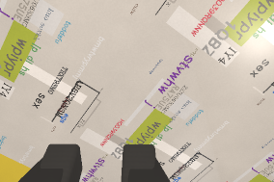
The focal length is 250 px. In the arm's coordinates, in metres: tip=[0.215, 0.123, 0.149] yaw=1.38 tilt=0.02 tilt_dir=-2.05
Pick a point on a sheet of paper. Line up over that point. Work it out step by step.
Sheet of paper: at (140, 42)
Spot straight below the gripper: (118, 77)
Gap right in the picture ≈ 0.011 m
Gap up in the picture ≈ 0.021 m
Picture right, in the arm's axes = (cos(yaw), sin(yaw)) = (cos(1.38), sin(1.38)) = (0.190, 0.982)
Picture up, in the arm's axes = (-sin(yaw), cos(yaw)) = (-0.982, 0.190)
Move = gap right × picture right + gap up × picture up = 0.011 × (0.190, 0.982) + 0.021 × (-0.982, 0.190) = (-0.019, 0.015) m
Goal = tip + move = (0.215, 0.123) + (-0.019, 0.015) = (0.196, 0.138) m
Length of the move = √((-0.019)² + 0.015²) = 0.024 m
Already lined up (within 0.02 m)? 0.024 ≥ 0.02, so no
